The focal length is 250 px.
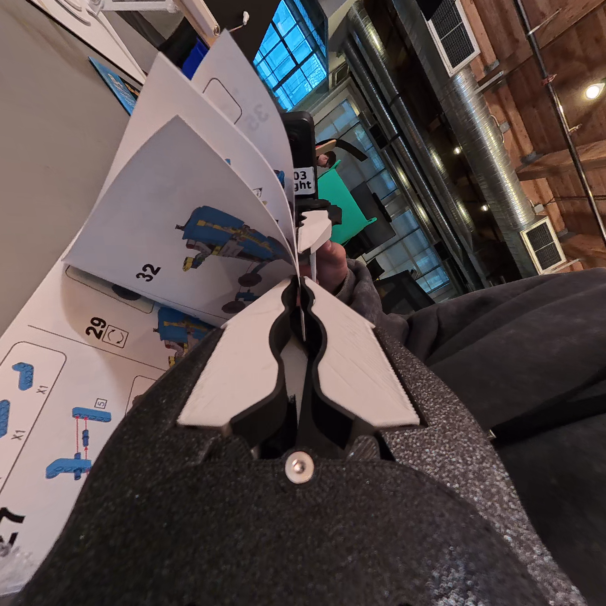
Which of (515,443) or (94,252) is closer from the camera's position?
(94,252)

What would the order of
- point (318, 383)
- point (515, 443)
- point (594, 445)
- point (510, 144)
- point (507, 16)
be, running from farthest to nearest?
point (510, 144) → point (507, 16) → point (515, 443) → point (594, 445) → point (318, 383)

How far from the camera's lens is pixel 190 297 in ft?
0.535

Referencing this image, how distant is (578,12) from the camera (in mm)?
1989

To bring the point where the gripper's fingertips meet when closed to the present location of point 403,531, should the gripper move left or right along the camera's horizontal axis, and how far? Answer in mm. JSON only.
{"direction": "right", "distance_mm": 17}

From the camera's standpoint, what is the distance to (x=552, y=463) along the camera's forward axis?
7.69 inches

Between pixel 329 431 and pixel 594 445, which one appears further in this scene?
pixel 594 445

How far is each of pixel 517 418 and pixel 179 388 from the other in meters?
0.288

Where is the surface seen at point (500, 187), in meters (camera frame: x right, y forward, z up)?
(2.446, 3.155, 1.439)

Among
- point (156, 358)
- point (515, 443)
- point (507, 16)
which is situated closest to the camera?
point (156, 358)

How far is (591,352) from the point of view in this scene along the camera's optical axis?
0.228 meters

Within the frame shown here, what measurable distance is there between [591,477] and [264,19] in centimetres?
72.8

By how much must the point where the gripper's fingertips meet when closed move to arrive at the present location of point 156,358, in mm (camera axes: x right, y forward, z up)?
(-91, 5, -49)

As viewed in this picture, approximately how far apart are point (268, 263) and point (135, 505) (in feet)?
0.367

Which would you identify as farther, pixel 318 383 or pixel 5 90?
pixel 5 90

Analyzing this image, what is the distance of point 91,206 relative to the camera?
7.16 inches

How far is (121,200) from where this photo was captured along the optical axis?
0.109 meters

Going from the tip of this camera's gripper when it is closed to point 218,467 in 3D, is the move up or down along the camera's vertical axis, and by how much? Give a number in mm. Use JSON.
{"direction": "down", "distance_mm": 48}

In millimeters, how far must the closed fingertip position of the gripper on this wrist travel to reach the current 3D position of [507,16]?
4404

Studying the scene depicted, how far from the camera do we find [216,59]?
10.4 cm

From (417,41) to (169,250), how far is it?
14.213ft

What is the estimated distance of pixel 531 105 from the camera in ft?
9.983

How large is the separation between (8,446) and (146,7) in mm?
552

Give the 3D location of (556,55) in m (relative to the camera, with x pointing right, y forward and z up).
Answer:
(2.489, 2.498, 2.433)

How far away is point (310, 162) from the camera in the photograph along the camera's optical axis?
0.865 ft

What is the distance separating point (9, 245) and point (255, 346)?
0.142m

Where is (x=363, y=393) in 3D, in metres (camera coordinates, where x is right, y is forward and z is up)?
(0.017, 0.071, -0.025)
